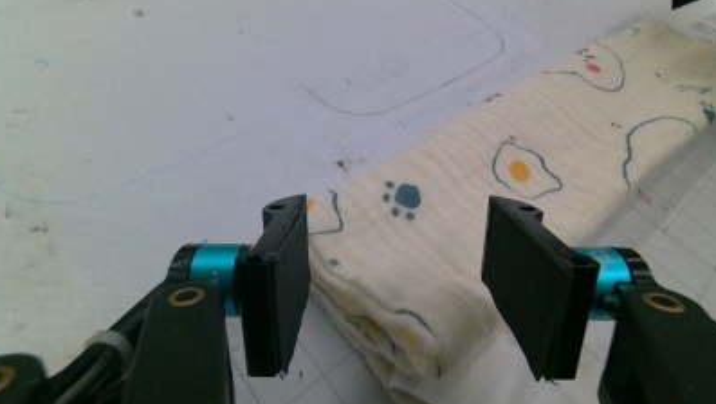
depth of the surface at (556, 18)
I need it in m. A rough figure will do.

Roughly 0.29 metres

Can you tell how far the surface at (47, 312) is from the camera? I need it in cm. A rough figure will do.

Roughly 12 centimetres

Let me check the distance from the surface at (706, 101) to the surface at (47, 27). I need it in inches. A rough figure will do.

Roughly 14 inches

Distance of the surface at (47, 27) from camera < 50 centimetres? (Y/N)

Y

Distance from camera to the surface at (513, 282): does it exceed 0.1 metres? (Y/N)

N

